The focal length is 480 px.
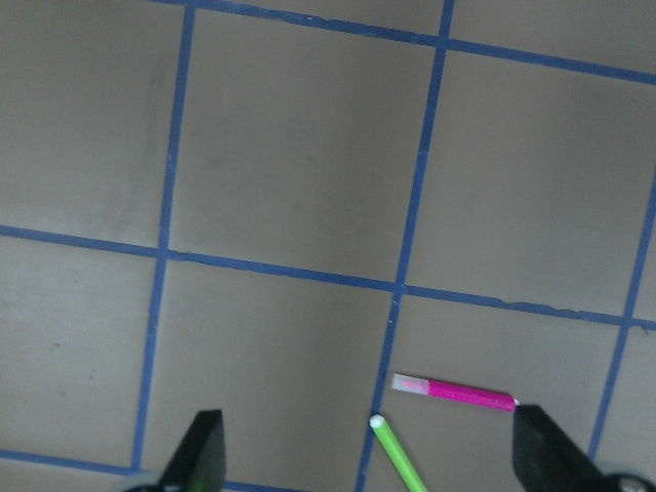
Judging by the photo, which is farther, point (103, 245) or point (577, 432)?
point (577, 432)

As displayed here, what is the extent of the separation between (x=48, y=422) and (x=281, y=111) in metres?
0.401

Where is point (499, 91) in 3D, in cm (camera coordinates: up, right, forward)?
(14.8, 16.3, 45.8)

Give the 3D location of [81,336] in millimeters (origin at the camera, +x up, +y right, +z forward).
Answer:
(-92, -252, 483)

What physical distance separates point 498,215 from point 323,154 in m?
0.184

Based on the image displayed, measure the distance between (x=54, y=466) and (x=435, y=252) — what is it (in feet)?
1.505

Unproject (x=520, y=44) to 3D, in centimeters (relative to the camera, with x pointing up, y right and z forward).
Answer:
(19.2, 18.0, 45.2)

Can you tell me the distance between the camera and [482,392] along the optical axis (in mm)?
493

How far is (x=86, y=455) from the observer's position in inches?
19.74

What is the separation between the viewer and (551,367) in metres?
0.497

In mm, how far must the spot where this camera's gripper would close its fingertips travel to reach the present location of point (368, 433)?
372

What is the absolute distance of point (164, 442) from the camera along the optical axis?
50.1 cm

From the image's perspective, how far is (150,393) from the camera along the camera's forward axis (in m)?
0.493

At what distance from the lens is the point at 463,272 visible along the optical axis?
1.580 feet

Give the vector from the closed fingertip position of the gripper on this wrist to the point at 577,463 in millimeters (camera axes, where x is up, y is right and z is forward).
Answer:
(7, 46, -49)

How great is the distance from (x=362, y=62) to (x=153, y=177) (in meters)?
0.229

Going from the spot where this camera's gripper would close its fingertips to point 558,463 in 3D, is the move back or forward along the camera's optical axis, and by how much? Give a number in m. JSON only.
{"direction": "back", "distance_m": 0.045}

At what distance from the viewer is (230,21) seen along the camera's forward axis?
1.458ft

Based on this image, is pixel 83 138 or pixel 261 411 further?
pixel 261 411

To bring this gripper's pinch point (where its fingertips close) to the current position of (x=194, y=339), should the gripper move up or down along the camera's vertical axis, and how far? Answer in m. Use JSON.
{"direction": "down", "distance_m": 0.038}

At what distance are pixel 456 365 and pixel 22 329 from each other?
44.5 centimetres

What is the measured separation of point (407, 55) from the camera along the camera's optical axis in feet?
1.482

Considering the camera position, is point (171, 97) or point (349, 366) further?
point (349, 366)

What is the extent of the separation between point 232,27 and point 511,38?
0.264 meters

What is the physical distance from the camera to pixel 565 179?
47.1cm
